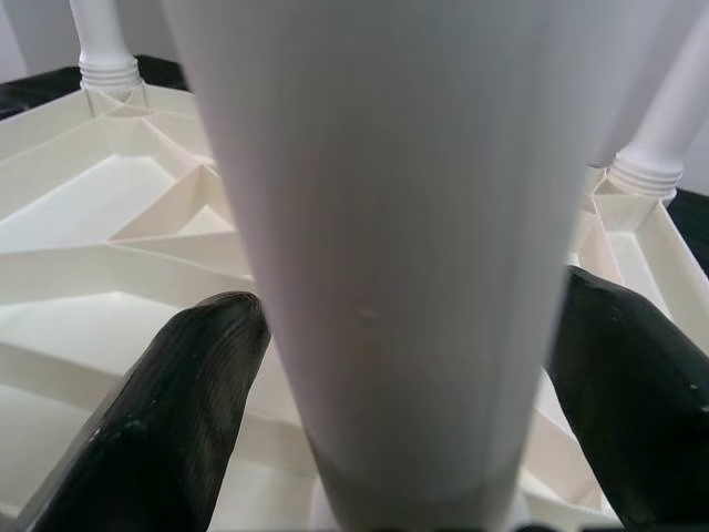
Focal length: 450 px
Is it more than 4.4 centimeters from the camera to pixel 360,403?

Yep

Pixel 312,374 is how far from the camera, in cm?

6.8 centimeters

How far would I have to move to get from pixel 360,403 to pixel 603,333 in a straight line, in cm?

4.0 centimeters

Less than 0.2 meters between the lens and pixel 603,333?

Yep

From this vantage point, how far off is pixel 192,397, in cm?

6.2 centimeters

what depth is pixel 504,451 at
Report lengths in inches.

2.9 inches

